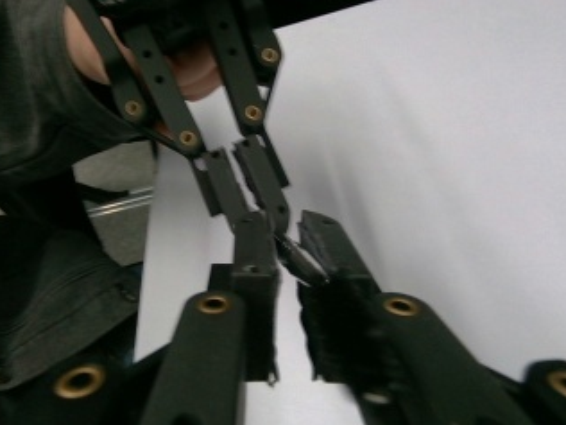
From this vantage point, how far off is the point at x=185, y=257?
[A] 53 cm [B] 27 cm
[B] 27 cm
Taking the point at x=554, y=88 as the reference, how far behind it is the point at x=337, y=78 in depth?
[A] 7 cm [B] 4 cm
[A] 7 cm
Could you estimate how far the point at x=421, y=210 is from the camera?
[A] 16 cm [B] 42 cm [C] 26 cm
[C] 26 cm
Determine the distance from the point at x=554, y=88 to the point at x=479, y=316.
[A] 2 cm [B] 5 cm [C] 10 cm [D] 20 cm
[D] 20 cm
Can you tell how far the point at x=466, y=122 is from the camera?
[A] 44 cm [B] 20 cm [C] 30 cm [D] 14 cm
[C] 30 cm
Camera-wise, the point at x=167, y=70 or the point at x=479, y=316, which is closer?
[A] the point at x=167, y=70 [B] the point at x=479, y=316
[A] the point at x=167, y=70
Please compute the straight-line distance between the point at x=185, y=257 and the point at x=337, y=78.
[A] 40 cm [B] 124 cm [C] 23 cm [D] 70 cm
[C] 23 cm
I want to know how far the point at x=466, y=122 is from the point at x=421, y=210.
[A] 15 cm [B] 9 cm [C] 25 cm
[B] 9 cm
